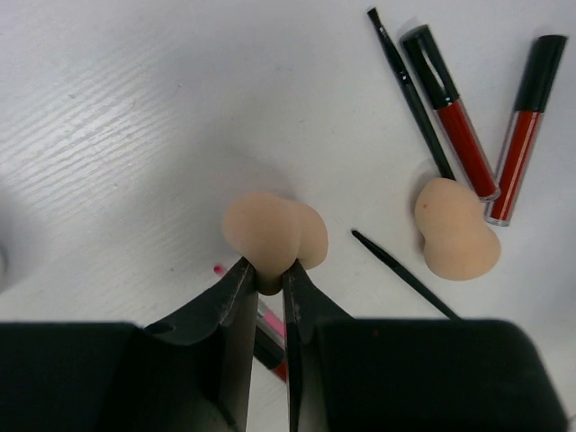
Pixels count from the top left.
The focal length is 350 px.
Find a peach sponge. Give the pixel, then the depth in cm. Don't guess: give missing if it isn't shown.
(271, 232), 13.5 cm
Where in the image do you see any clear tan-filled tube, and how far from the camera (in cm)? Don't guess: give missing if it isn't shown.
missing
What distance is the spot at pixel (329, 26) from the camera at?
15.4 cm
